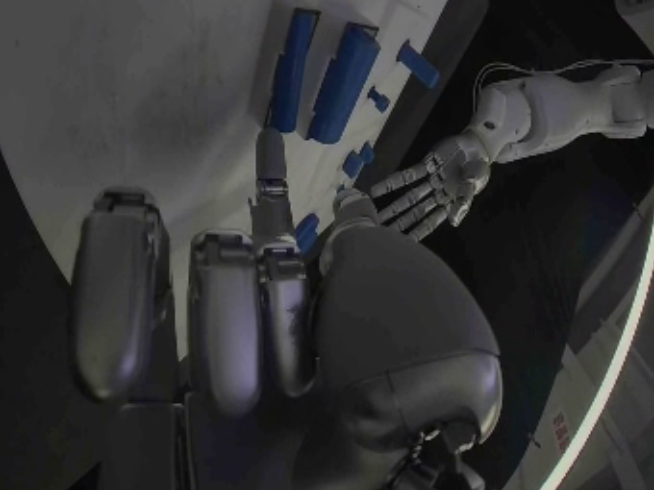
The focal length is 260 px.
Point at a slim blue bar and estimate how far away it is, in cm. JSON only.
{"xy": [343, 81], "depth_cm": 14.9}
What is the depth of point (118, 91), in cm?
7.7
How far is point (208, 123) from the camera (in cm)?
12.6
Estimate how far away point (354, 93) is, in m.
0.16
